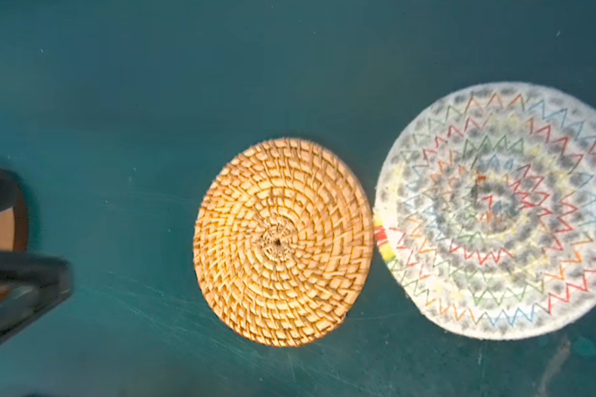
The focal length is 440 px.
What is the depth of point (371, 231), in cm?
21.7
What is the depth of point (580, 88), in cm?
18.7
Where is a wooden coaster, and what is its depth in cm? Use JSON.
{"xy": [0, 233], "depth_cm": 32.7}
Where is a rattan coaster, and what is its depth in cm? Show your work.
Pixel: (284, 222)
Opposite edges: (238, 332), (328, 151)
Size in the image = √((328 − 238)² + (332 − 151)²) = 202 px
Physical size ≈ 10.5 cm
Distance from the camera = focal length × physical size ÷ size in the image = 440 × 10.5 ÷ 202 = 22.9 cm
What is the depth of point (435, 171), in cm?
20.4
